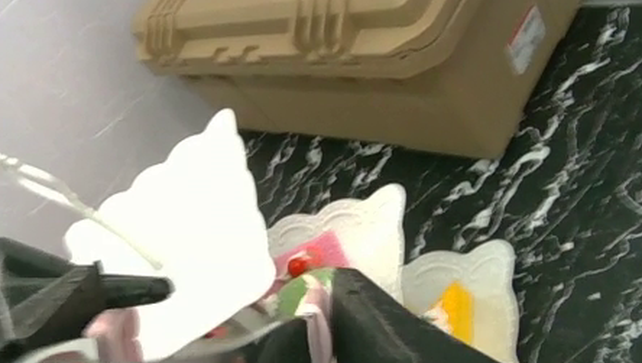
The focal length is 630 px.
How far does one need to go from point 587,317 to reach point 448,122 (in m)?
0.195

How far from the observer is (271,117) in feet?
2.537

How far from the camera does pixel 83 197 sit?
0.805 meters

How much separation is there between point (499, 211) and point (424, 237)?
0.070 metres

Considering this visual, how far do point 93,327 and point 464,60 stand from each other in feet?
1.445

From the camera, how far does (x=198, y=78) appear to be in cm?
75.2

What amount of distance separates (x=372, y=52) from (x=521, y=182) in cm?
19.0

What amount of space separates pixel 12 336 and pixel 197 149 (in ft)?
0.968

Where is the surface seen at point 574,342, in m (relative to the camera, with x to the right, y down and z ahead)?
(0.180, 0.116, 0.468)

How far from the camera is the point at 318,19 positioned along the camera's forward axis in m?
0.515

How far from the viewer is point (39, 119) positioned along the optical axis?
749mm

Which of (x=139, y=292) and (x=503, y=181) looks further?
(x=503, y=181)

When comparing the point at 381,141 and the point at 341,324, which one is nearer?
the point at 341,324

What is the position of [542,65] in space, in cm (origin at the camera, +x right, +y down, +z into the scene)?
(20.6, -10.8, 61.9)

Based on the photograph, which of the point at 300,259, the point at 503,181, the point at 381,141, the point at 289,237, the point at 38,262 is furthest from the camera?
the point at 381,141

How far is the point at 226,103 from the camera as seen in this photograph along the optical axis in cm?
79.5

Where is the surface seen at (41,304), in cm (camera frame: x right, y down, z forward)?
(-5.1, 2.3, 10.9)

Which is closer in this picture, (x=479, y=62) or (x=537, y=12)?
(x=479, y=62)

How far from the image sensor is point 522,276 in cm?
51.9

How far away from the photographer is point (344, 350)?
4.87 inches

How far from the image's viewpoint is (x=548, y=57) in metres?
0.643

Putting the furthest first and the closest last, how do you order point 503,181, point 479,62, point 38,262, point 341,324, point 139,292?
point 503,181, point 479,62, point 38,262, point 139,292, point 341,324

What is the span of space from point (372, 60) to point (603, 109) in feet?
0.725
